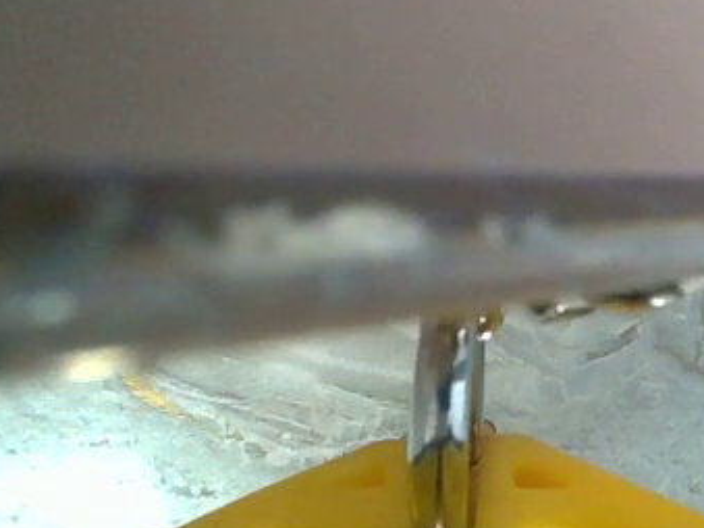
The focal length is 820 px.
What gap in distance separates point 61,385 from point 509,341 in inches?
4.19

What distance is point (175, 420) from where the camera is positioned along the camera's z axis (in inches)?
5.76

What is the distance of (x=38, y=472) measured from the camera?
5.26 inches

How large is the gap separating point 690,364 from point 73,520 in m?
0.196

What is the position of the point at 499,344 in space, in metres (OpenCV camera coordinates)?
(0.035, 0.019, 0.196)

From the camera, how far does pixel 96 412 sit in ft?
0.449

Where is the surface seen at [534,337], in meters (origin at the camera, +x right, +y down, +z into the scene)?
(0.046, 0.018, 0.204)

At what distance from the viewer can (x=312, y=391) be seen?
164 millimetres

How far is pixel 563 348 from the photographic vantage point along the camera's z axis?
213mm

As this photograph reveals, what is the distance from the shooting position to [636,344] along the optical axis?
236mm

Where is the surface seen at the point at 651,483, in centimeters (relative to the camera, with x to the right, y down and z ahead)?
(9.6, 7.0, 26.1)

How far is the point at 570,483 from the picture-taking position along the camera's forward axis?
0.078m

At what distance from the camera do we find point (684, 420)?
0.267m

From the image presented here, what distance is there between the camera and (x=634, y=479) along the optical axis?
0.254m
